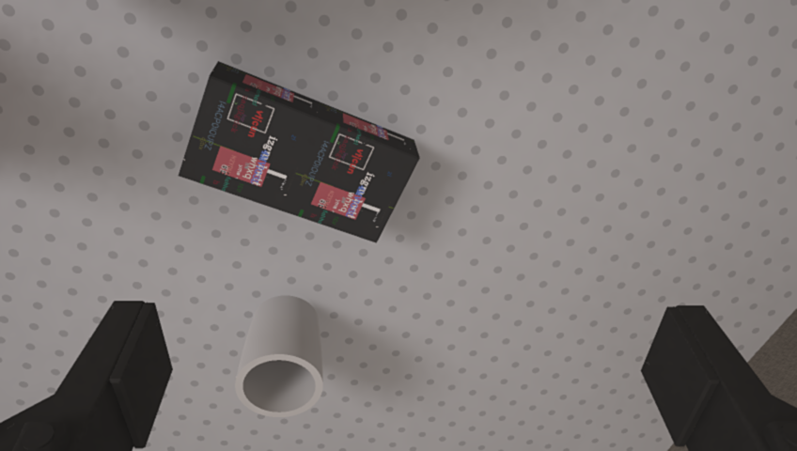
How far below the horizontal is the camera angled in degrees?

59°.

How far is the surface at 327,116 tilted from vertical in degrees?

0°.

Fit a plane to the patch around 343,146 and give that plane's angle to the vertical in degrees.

90°.

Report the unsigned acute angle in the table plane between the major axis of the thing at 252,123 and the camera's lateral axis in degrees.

25°.

